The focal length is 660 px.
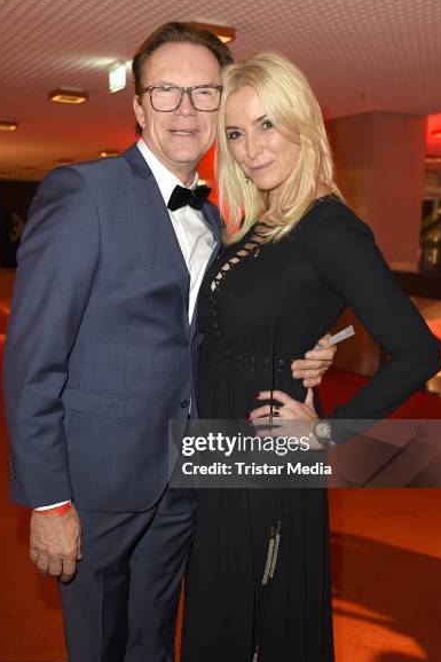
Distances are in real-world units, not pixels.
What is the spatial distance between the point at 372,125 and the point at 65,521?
8308mm

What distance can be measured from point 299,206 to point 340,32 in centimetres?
404

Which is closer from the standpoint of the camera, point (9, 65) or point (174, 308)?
point (174, 308)

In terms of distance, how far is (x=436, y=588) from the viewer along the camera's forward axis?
11.2ft

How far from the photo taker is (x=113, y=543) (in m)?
1.92

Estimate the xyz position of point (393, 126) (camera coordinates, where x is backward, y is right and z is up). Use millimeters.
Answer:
(-9042, 2348, 2776)

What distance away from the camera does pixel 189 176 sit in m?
2.07

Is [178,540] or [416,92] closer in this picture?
[178,540]

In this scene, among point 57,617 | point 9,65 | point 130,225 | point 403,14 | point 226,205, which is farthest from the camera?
point 9,65

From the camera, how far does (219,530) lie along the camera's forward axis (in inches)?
78.1

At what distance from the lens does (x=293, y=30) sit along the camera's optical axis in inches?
208

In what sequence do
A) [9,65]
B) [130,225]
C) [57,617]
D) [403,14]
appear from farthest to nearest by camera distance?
[9,65]
[403,14]
[57,617]
[130,225]

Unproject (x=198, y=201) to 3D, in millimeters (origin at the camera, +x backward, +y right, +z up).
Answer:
(-2080, -68, 406)

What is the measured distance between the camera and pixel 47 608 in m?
3.11

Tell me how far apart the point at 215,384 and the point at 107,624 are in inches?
30.7

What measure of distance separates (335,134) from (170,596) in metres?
8.68

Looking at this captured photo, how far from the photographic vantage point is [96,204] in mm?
1721

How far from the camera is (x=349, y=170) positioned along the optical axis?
930cm

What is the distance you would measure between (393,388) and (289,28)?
14.1ft

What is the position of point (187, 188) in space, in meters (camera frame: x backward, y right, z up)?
(-2.01, -0.10, 0.43)

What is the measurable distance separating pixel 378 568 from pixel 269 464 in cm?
202

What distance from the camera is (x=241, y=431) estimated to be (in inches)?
77.1
